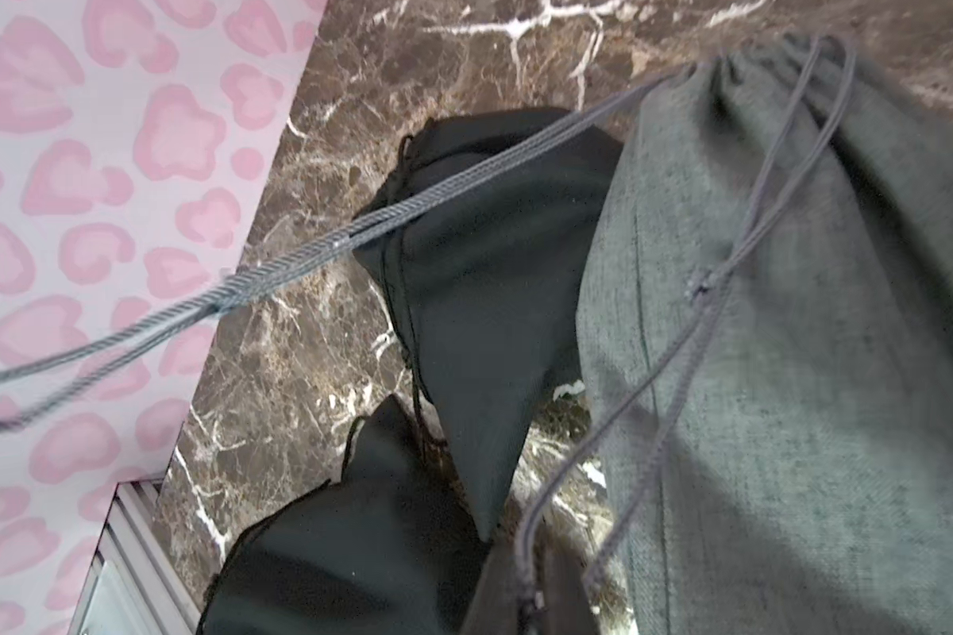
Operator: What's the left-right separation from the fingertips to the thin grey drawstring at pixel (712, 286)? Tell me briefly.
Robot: From here, 56 mm to the right.
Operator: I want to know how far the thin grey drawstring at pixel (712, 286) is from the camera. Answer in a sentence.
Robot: It's 163 mm away.
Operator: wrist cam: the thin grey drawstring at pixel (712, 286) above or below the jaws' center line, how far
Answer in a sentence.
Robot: Shift 11 mm up to line up.
